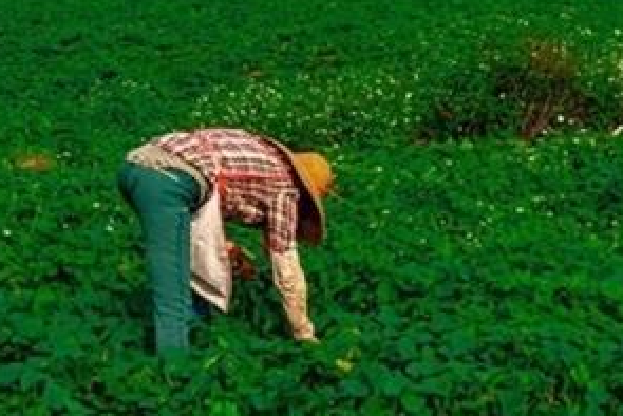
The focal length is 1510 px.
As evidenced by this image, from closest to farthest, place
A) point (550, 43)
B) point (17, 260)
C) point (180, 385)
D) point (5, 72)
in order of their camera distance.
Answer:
point (180, 385)
point (17, 260)
point (550, 43)
point (5, 72)

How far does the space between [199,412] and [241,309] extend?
5.40 ft

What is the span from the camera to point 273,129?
17.7 m

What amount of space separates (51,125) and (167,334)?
40.4 ft

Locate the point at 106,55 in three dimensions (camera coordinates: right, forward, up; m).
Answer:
(-3.44, 25.82, 2.56)

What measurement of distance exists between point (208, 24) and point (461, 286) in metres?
21.1

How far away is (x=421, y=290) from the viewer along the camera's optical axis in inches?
357

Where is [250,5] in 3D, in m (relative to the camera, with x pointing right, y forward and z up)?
(-1.31, 32.84, 4.37)

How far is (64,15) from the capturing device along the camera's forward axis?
102ft

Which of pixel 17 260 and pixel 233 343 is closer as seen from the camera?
pixel 233 343

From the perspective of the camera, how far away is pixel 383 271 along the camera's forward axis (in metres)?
9.32

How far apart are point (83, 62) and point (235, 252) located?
17256 millimetres

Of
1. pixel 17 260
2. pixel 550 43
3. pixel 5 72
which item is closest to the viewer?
pixel 17 260

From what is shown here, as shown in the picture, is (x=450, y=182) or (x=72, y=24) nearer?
(x=450, y=182)

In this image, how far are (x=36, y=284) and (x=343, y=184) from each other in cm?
381

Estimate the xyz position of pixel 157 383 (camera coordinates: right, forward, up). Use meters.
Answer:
(-0.72, 7.18, -0.83)

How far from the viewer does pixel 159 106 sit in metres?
21.1

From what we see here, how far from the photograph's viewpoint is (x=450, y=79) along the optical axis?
57.2ft

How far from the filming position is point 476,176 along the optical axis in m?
13.0

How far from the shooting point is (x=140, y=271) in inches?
377

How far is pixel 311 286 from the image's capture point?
30.0ft

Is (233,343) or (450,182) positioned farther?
(450,182)

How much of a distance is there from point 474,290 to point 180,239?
2248 millimetres
